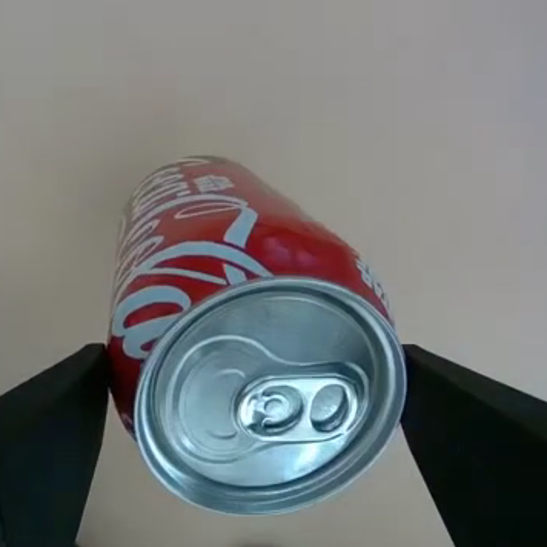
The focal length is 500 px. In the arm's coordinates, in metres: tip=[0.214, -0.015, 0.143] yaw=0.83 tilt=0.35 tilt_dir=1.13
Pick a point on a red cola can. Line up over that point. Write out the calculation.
Red cola can: pixel (257, 351)
Spot straight below the gripper: (251, 368)
Offset right in the image ≈ -0.006 m
Offset up in the image ≈ 0.011 m
Image right, in the arm's axes = (cos(yaw), sin(yaw)) = (cos(0.83), sin(0.83)) = (0.675, 0.738)
Image up, in the arm's axes = (-sin(yaw), cos(yaw)) = (-0.738, 0.675)
Move = offset right × image right + offset up × image up = -0.006 × (0.675, 0.738) + 0.011 × (-0.738, 0.675) = (-0.012, 0.003) m
New position = tip + move = (0.214, -0.015) + (-0.012, 0.003) = (0.202, -0.012) m
Length of the move = √((-0.012)² + 0.003²) = 0.012 m
Lined up before the move (within 0.02 m)? 0.012 < 0.02, so yes
